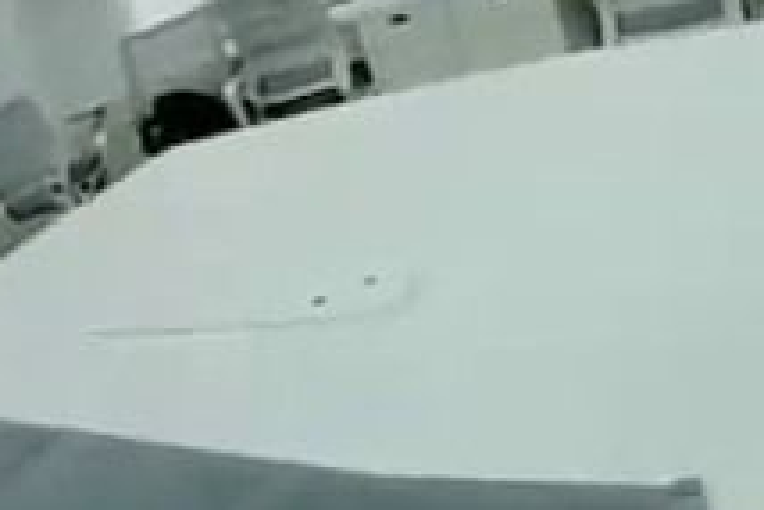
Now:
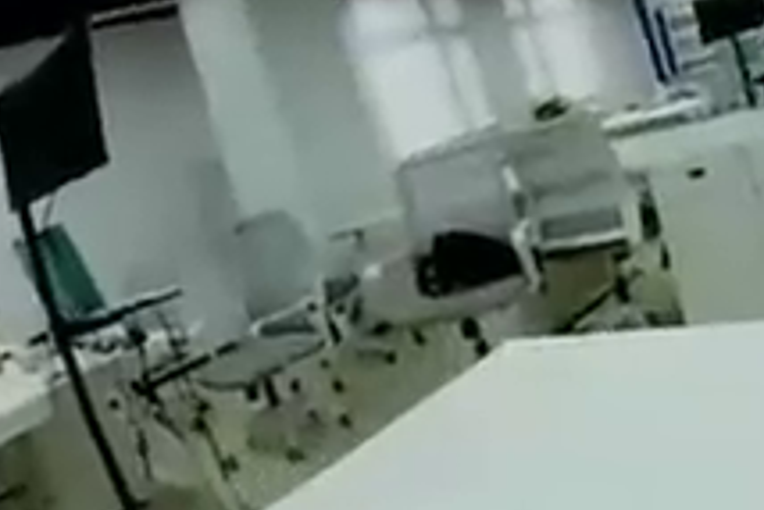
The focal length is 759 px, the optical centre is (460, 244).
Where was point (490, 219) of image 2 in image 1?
[206, 77]
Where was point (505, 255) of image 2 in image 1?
[220, 109]
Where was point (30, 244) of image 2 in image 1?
out of view
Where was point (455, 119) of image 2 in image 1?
[196, 0]
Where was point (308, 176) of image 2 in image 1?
[49, 62]
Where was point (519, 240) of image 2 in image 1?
[231, 94]
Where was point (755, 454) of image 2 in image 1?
[302, 177]
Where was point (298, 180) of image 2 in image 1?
[39, 66]
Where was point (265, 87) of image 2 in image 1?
out of view
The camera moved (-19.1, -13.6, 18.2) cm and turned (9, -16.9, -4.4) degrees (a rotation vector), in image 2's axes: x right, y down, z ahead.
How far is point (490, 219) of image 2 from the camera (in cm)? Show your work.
Same point in image 1: (206, 77)
Lens distortion: too large to triangulate
Depth ~ 291.1 cm
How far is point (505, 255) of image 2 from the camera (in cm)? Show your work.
Same point in image 1: (220, 109)
Lens distortion: too large to triangulate
Depth ~ 269.5 cm
